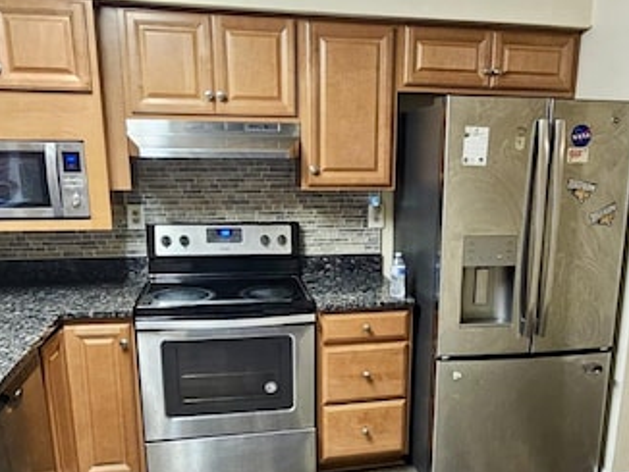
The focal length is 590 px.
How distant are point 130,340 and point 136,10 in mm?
1345

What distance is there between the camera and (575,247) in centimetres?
243

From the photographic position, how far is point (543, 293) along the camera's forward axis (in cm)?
243

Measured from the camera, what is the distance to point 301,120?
2714 millimetres

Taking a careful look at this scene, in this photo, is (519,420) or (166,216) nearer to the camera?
(519,420)

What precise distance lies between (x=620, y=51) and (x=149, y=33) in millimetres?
1992

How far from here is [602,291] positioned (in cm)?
249

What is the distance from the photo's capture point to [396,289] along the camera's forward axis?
9.12ft

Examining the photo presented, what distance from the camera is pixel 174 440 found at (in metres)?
2.56

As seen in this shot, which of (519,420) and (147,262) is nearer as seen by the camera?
(519,420)

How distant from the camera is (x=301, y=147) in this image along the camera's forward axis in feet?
8.96

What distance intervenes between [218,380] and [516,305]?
1319 mm

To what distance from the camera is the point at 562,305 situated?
2.46 m

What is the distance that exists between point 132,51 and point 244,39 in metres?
0.46

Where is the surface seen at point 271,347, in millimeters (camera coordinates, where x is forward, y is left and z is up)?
(2565, 182, -495)

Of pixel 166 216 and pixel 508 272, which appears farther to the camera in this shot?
pixel 166 216

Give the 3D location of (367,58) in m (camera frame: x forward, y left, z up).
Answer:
(2.71, -0.25, 0.77)

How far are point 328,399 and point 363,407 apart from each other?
0.18 meters

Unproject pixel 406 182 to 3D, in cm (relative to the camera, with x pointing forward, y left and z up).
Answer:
(285, -45, 25)

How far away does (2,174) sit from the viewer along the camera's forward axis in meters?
2.53

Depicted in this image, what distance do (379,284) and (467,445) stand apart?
2.94ft
